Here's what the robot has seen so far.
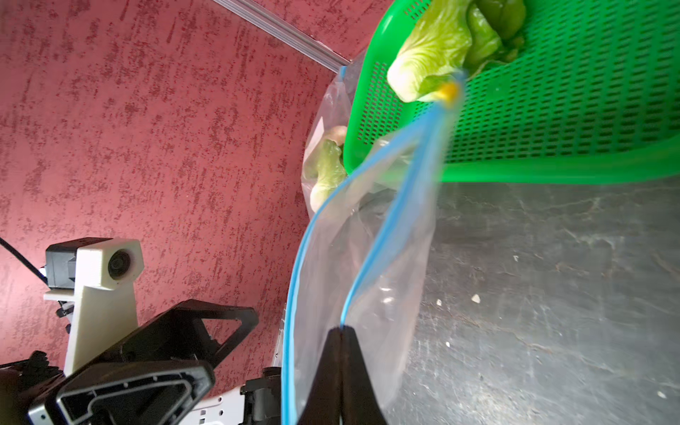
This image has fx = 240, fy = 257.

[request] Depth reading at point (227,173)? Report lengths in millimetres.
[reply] 646 mm
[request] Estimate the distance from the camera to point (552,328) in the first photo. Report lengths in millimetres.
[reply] 209 mm
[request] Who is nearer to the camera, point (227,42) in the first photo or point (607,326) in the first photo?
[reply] point (607,326) in the first photo
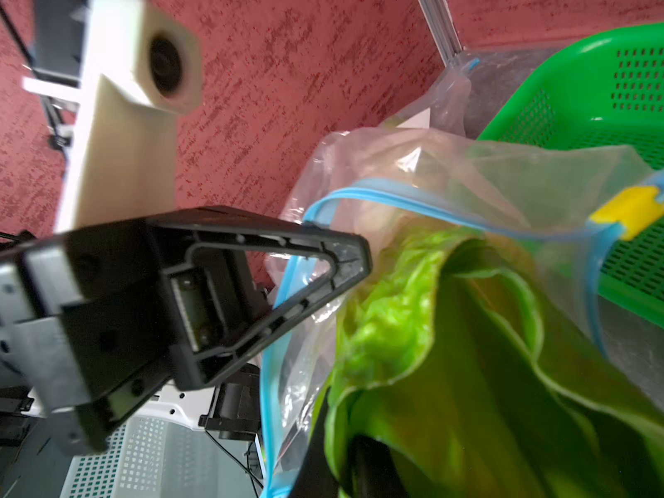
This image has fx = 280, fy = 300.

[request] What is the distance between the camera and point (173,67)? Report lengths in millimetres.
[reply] 114 mm
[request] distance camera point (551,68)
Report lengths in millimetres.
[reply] 341 mm
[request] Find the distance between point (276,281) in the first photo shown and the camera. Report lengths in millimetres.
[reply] 732 mm
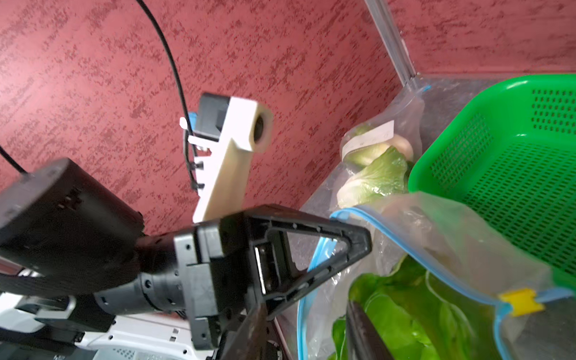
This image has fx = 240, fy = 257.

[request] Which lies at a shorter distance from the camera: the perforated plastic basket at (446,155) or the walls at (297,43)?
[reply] the perforated plastic basket
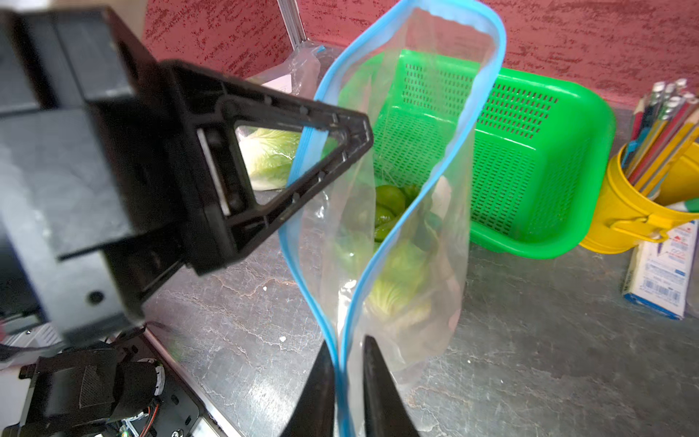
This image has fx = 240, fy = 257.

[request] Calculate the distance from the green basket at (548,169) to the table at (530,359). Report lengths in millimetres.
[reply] 267 mm
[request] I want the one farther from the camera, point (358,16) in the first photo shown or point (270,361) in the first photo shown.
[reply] point (270,361) in the first photo shown
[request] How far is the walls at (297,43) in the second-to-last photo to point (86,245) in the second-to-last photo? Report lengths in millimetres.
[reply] 607 mm
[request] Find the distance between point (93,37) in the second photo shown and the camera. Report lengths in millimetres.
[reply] 95 mm
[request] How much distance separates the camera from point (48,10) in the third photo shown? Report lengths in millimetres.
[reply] 447 mm
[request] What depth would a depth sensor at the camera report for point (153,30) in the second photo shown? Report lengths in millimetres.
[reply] 101 mm
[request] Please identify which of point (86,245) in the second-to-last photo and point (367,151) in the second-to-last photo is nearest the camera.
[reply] point (86,245) in the second-to-last photo
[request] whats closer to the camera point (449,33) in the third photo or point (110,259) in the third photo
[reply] point (110,259) in the third photo
